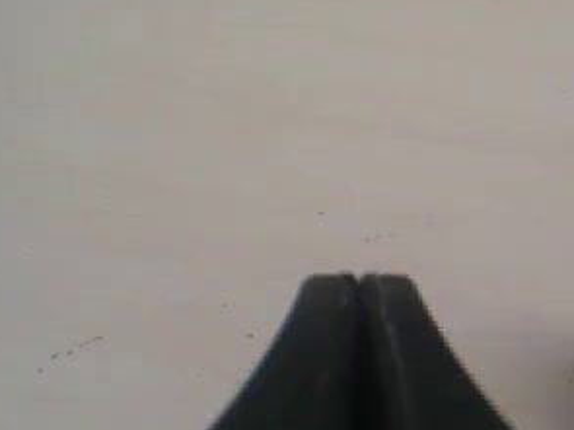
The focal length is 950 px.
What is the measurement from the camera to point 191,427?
321 millimetres

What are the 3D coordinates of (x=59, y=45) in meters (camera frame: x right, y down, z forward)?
(-0.111, -0.083, 0.473)

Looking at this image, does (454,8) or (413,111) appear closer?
(413,111)

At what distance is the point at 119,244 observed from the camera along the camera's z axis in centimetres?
37.7

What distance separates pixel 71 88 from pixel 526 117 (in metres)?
0.215

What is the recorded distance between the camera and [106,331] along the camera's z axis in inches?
13.65

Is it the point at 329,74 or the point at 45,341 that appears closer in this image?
the point at 45,341

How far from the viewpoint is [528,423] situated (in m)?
0.328

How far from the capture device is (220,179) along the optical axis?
1.335ft

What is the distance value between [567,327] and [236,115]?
0.572 ft

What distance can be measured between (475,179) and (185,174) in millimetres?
126

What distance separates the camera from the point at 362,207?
400 mm

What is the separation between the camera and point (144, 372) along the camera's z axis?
1.098ft

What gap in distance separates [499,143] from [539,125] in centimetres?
2.8

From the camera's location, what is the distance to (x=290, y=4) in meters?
0.515

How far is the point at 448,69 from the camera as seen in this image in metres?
0.479

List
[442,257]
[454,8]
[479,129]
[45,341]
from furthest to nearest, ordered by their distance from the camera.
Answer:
[454,8], [479,129], [442,257], [45,341]

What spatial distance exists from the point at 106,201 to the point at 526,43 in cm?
24.5

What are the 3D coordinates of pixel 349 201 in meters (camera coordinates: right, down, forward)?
(0.026, -0.006, 0.401)

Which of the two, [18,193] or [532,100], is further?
[532,100]

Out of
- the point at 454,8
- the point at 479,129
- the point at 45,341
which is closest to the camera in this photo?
the point at 45,341

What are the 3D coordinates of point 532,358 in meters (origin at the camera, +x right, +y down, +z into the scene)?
(0.088, 0.051, 0.347)
